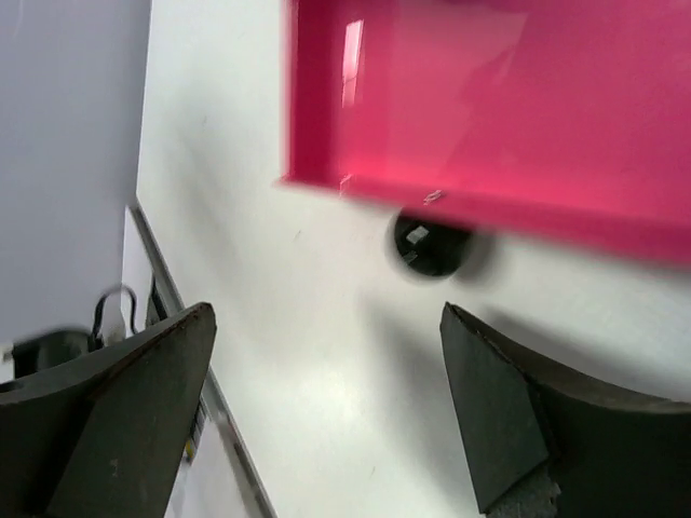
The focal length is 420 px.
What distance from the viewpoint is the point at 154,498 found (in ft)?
0.34

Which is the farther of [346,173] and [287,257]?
[287,257]

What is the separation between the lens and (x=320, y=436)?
10.24 inches

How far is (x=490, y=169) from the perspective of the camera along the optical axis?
0.475ft

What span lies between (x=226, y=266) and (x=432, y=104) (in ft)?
0.84

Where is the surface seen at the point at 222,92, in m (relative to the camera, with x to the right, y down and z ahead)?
(-0.104, -0.147, 0.356)

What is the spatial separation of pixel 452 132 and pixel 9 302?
79.8 centimetres

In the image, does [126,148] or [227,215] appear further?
[126,148]

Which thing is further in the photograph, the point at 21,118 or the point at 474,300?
the point at 21,118

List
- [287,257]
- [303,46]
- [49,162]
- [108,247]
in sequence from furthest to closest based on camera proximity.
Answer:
[108,247]
[49,162]
[287,257]
[303,46]

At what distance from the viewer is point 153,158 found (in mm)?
564

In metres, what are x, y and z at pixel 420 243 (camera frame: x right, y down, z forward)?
(0.025, -0.007, 0.141)

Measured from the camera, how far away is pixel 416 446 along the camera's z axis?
0.19m

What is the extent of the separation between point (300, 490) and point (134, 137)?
57.6cm

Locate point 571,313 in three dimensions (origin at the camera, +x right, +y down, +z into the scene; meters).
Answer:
(0.071, 0.015, 0.133)

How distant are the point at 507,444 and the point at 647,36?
0.346 ft

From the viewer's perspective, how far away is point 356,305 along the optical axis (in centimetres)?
22.3

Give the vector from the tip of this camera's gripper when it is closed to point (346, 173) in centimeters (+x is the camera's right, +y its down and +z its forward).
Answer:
(0.6, -6.2, 6.1)

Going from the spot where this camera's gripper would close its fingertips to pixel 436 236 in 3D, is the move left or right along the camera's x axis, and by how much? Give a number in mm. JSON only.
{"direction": "right", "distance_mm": 36}

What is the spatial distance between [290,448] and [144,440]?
215mm

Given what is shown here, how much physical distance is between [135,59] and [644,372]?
67.7cm

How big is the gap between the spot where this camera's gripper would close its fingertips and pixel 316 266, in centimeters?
10.5

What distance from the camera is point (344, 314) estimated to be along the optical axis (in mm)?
232

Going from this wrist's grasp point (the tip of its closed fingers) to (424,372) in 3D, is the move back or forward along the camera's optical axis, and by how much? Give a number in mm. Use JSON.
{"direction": "forward", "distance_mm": 36}

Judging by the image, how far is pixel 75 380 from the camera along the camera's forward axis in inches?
3.09

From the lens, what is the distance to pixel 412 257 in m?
0.14

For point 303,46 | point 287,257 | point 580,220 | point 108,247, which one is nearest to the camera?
point 580,220
